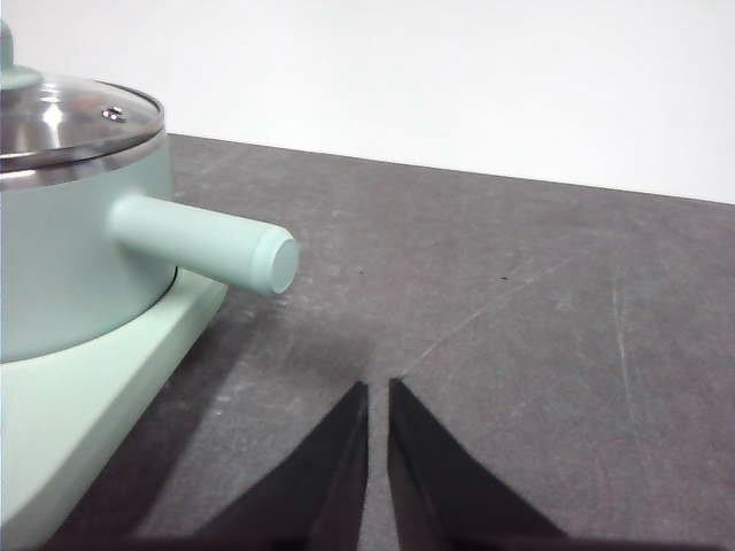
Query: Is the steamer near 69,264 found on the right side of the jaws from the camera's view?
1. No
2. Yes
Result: 1
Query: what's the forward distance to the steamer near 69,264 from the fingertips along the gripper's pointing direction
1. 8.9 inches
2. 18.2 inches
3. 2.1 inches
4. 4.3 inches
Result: 4
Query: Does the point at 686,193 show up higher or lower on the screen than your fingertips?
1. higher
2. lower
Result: 1
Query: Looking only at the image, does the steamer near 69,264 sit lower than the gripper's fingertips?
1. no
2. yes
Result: 1
